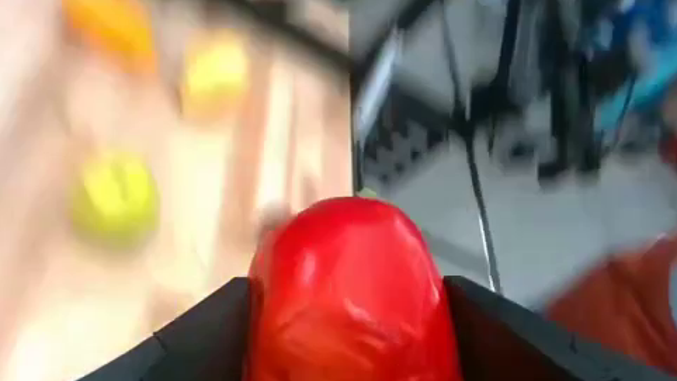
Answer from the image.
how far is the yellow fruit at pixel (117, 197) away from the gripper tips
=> ~313 mm
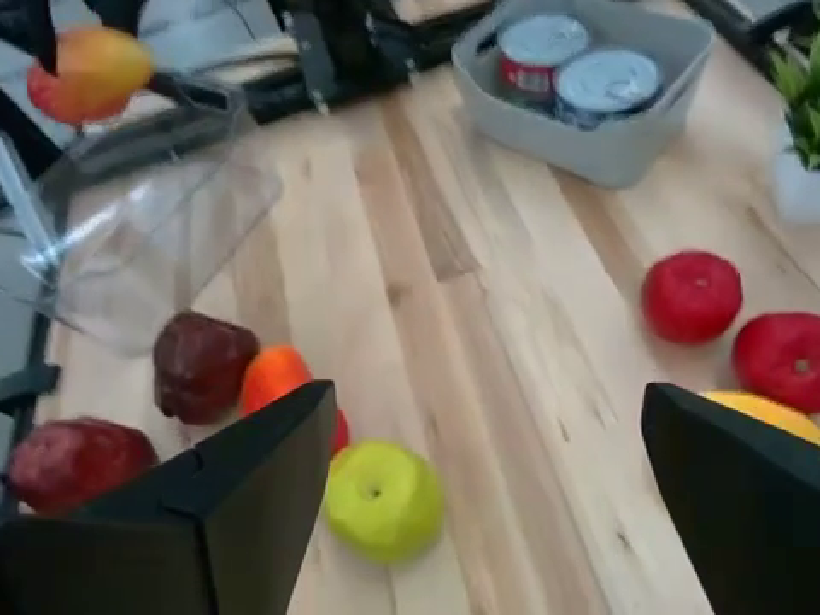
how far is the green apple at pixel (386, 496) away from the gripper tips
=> ~228 mm
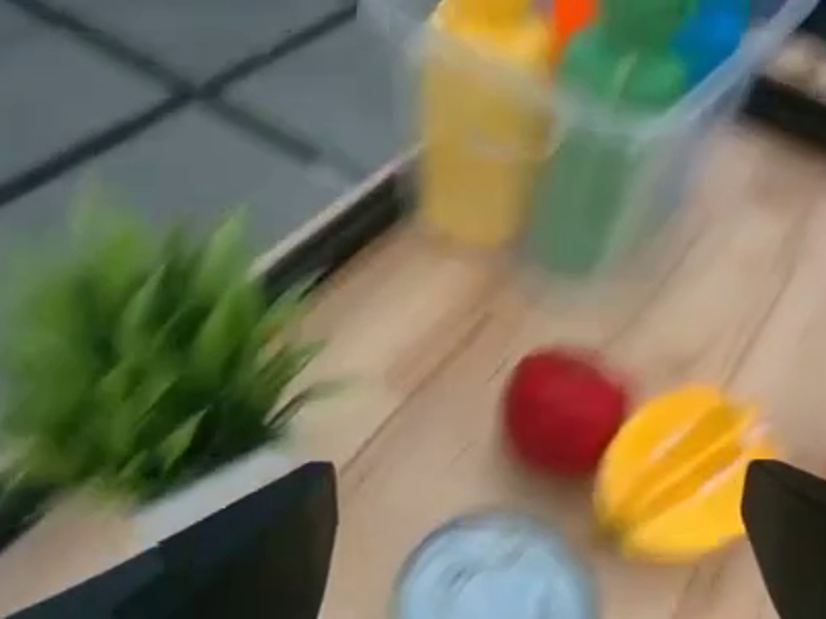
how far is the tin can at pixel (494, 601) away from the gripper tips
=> ~185 mm
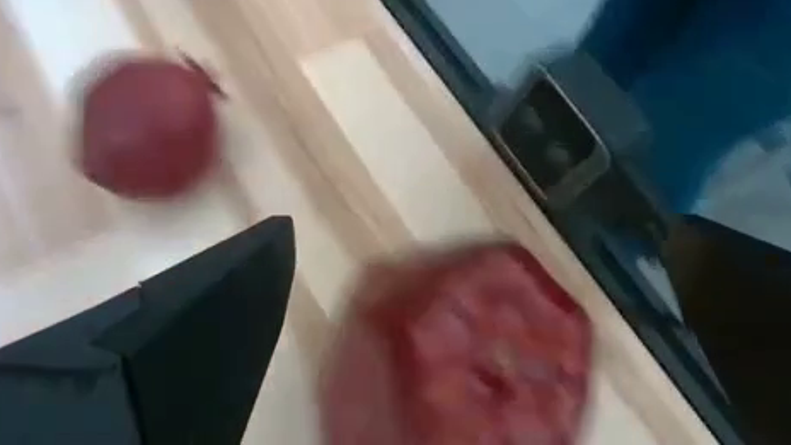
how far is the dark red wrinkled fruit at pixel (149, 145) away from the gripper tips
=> ~118 mm
